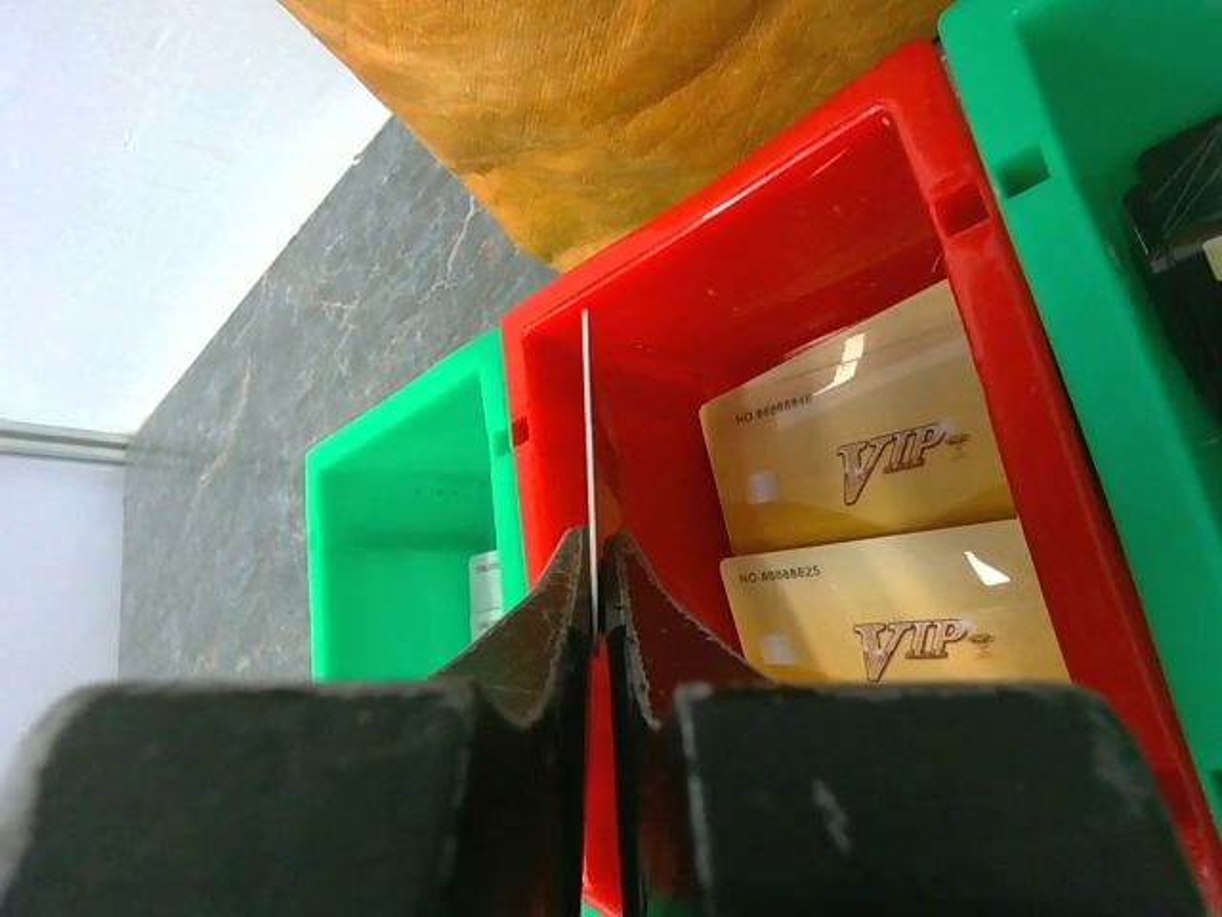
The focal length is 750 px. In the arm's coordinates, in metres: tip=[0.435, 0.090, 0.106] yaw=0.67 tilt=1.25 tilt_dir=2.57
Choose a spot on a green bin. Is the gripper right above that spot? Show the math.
Green bin: pixel (1072, 85)
Where the gripper would land: (788, 570)
Error right in the picture ≈ 0.088 m
Error up in the picture ≈ 0.074 m
Picture right, in the arm's axes = (cos(yaw), sin(yaw)) = (cos(0.67), sin(0.67)) = (0.784, 0.621)
Picture up, in the arm's axes = (-sin(yaw), cos(yaw)) = (-0.621, 0.784)
Move = error right · picture right + error up · picture up = 0.088 · (0.784, 0.621) + 0.074 · (-0.621, 0.784) = (0.023, 0.113) m
Goal = tip + move = (0.435, 0.090) + (0.023, 0.113) = (0.458, 0.203) m
Distance to move = √(0.023² + 0.113²) = 0.115 m
Lined up (within 0.02 m)? 0.115 ≥ 0.02, so no
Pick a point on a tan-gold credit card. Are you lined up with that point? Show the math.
Tan-gold credit card: pixel (863, 438)
Where the gripper would land: (788, 570)
Error right in the picture ≈ 0.024 m
Error up in the picture ≈ 0.032 m
Picture right, in the arm's axes = (cos(yaw), sin(yaw)) = (cos(0.67), sin(0.67)) = (0.784, 0.621)
Picture up, in the arm's axes = (-sin(yaw), cos(yaw)) = (-0.621, 0.784)
Move = error right · picture right + error up · picture up = 0.024 · (0.784, 0.621) + 0.032 · (-0.621, 0.784) = (-0.001, 0.040) m
Goal = tip + move = (0.435, 0.090) + (-0.001, 0.040) = (0.434, 0.130) m
Distance to move = √((-0.001)² + 0.040²) = 0.040 m
Lined up (within 0.02 m)? 0.040 ≥ 0.02, so no
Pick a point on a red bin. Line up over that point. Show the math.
Red bin: pixel (867, 205)
Where the gripper would land: (788, 570)
Error right in the picture ≈ 0.047 m
Error up in the picture ≈ 0.071 m
Picture right, in the arm's axes = (cos(yaw), sin(yaw)) = (cos(0.67), sin(0.67)) = (0.784, 0.621)
Picture up, in the arm's axes = (-sin(yaw), cos(yaw)) = (-0.621, 0.784)
Move = error right · picture right + error up · picture up = 0.047 · (0.784, 0.621) + 0.071 · (-0.621, 0.784) = (-0.007, 0.085) m
Goal = tip + move = (0.435, 0.090) + (-0.007, 0.085) = (0.428, 0.175) m
Distance to move = √((-0.007)² + 0.085²) = 0.085 m
Lined up to begin with (within 0.02 m)? 0.085 ≥ 0.02, so no
